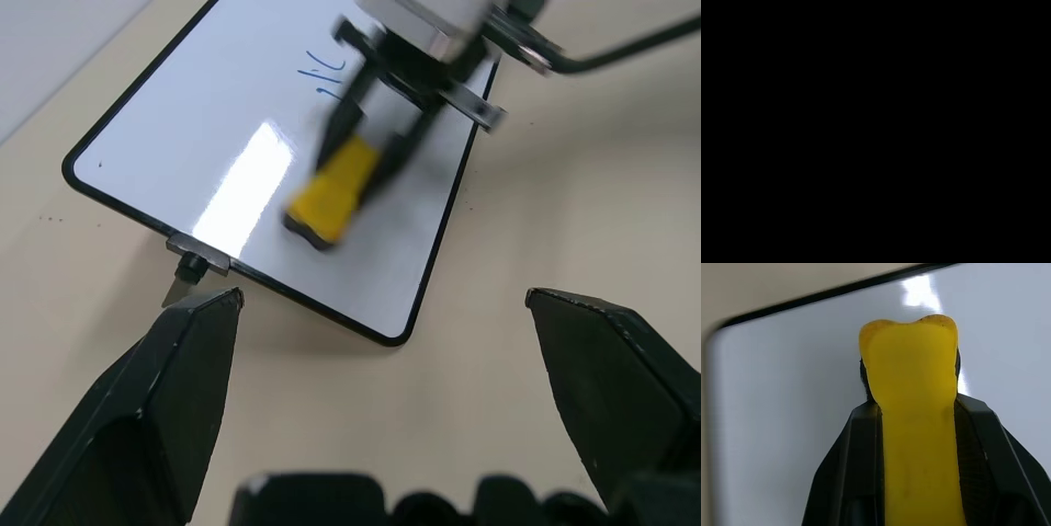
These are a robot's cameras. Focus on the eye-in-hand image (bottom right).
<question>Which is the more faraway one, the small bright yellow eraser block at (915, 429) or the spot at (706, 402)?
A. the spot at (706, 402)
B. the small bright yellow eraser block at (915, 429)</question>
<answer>A. the spot at (706, 402)</answer>
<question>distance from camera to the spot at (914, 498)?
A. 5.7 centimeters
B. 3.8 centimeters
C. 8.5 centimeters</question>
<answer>C. 8.5 centimeters</answer>
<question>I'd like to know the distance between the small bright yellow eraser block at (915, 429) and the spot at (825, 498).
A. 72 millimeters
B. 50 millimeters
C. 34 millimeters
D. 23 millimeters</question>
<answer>C. 34 millimeters</answer>
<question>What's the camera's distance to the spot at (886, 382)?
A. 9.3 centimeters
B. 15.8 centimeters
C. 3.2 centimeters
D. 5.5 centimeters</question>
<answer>A. 9.3 centimeters</answer>
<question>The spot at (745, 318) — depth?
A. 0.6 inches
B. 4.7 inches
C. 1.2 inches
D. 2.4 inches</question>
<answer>B. 4.7 inches</answer>
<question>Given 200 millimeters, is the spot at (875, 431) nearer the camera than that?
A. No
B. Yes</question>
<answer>B. Yes</answer>
